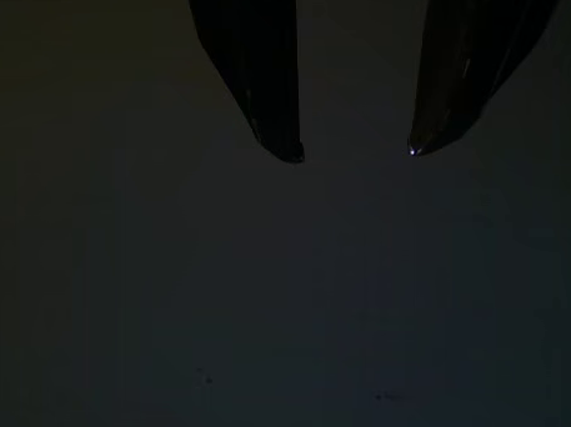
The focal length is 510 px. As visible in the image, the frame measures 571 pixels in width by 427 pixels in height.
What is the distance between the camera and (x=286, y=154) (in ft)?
0.34

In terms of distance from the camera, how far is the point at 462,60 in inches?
3.10

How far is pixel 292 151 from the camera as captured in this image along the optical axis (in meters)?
0.10

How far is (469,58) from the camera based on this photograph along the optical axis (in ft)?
0.26
